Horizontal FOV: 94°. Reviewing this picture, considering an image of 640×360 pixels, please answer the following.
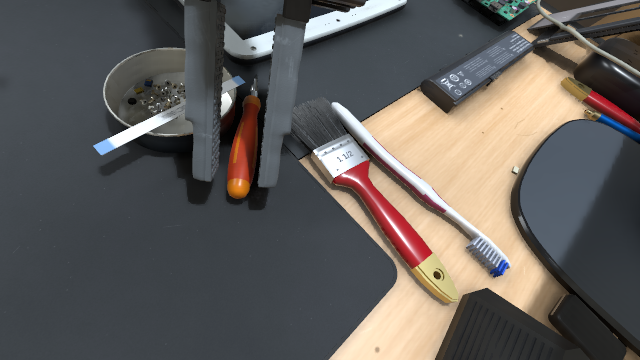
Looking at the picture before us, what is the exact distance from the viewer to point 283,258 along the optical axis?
0.657 feet

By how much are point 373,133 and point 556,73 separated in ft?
1.03

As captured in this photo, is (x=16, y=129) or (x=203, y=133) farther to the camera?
(x=16, y=129)

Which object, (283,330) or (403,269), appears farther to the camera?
(403,269)

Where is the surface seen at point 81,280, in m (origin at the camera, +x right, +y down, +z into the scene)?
(-0.135, 0.057, 0.170)

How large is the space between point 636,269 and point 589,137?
0.15 meters

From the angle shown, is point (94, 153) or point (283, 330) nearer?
point (283, 330)

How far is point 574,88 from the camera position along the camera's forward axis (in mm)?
379

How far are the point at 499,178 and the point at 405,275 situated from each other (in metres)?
0.15

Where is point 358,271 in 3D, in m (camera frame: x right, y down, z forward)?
(0.026, 0.063, 0.207)

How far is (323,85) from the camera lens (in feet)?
0.96

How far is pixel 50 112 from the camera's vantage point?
21.8cm

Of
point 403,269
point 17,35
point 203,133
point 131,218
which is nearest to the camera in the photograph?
point 203,133

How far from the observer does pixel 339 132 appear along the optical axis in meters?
0.25

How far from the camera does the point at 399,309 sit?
0.20m

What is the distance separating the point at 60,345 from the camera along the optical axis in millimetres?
154

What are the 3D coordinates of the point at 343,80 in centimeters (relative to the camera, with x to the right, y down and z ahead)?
(2.4, -10.0, 30.3)

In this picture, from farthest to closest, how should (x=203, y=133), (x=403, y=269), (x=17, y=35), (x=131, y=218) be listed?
(x=17, y=35)
(x=403, y=269)
(x=131, y=218)
(x=203, y=133)

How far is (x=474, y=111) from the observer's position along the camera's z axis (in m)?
0.33

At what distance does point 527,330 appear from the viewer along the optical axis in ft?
0.58

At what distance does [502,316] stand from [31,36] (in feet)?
1.35

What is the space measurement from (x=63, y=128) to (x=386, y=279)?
251 millimetres

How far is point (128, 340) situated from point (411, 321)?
6.62 inches
